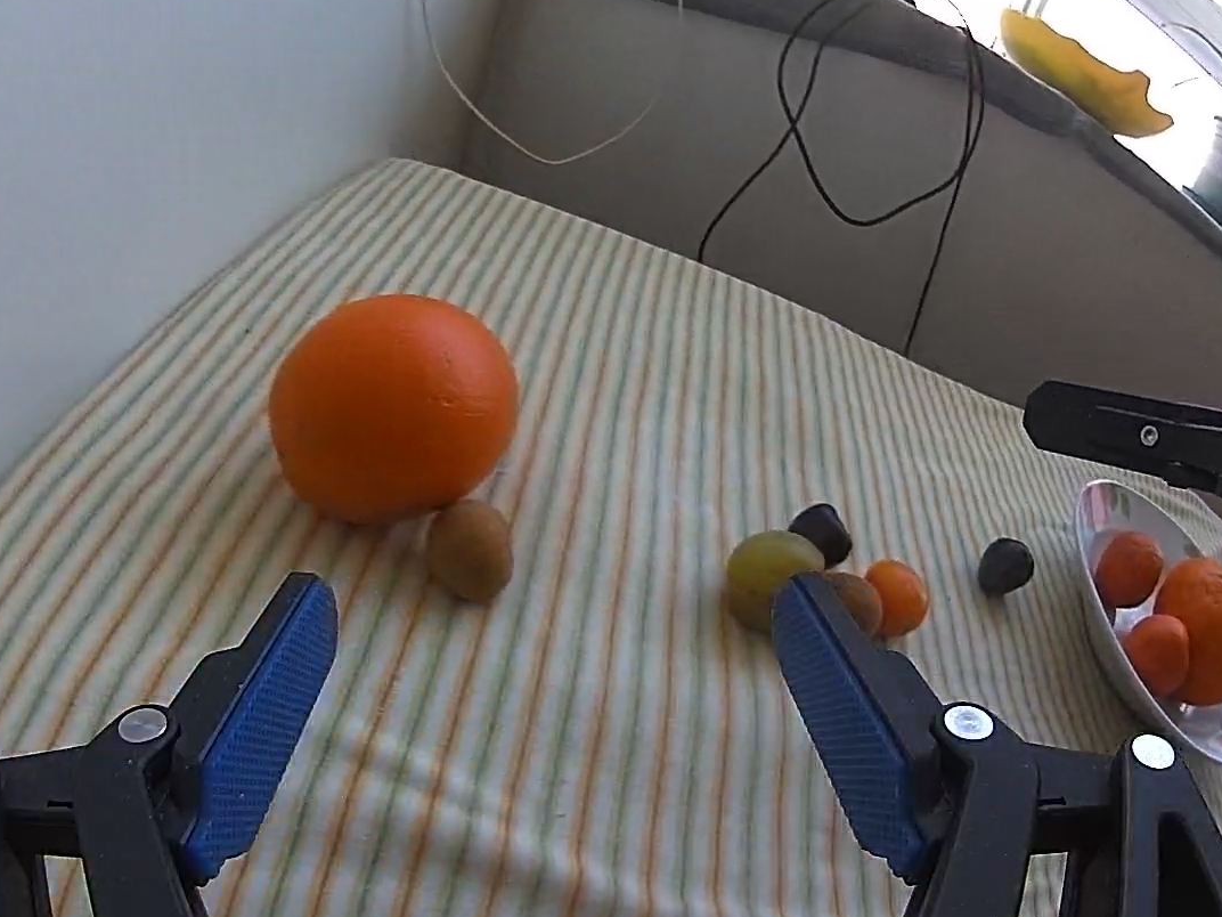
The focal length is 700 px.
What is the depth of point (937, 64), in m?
0.438
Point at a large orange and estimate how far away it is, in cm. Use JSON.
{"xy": [393, 423], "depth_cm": 17.7}
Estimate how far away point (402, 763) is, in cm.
14.9
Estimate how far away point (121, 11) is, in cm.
15.0
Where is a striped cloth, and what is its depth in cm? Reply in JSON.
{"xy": [524, 824], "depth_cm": 14.6}
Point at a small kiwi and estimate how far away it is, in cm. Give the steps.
Position in the image: (469, 548)
Edge pixels: (468, 498), (468, 602)
Size in pixels = 602 - 498 = 104 px
True size ~ 2.9 cm
Depth = focal length * true size / size in pixels = 700 * 2.9 / 104 = 19.5 cm
